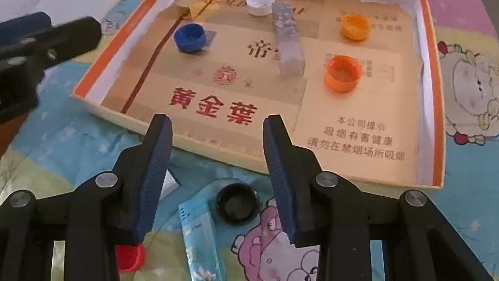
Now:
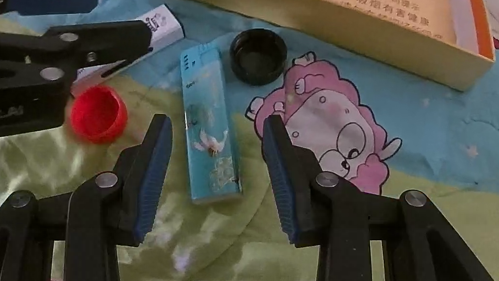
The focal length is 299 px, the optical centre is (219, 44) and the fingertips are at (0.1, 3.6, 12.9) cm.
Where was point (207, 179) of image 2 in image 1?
out of view
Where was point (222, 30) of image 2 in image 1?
[208, 179]
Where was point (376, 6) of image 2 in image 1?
[342, 135]
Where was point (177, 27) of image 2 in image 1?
[173, 182]
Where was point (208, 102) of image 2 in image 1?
[202, 245]
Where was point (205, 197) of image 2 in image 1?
out of view
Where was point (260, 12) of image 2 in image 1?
[239, 161]
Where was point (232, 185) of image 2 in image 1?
out of view
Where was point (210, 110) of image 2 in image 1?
[204, 251]
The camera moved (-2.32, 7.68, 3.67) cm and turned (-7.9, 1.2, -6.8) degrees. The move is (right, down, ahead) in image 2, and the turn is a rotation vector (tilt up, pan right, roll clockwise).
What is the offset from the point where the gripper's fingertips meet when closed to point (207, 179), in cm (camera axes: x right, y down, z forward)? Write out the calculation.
Match in image 1: out of view, so can't triangulate
Depth ≈ 11.8 cm
Right of the camera ≈ -0.5 cm
Down from the camera ≈ 5.7 cm
Offset = (right, down, depth) - fingertips = (-0.5, 5.7, 11.8) - (0.1, 3.6, 12.9) = (-0.6, 2.1, -1.1) cm
Would closing now pinch that exact spot? maybe
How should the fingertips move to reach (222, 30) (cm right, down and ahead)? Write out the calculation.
Match in image 1: (208, 179)
Lens distortion: too large to triangulate
Depth ≈ 17.8 cm
Right of the camera = (x - centre x) · depth / focal length = (222 - 219) · 17.8 / 299 = 0.2 cm
Down from the camera = (y - centre y) · depth / focal length = (30 - 44) · 17.8 / 299 = -0.8 cm
Offset = (right, down, depth) - fingertips = (0.2, -0.8, 17.8) - (0.1, 3.6, 12.9) = (0.1, -4.4, 4.9) cm
Would closing now pinch that exact spot? no
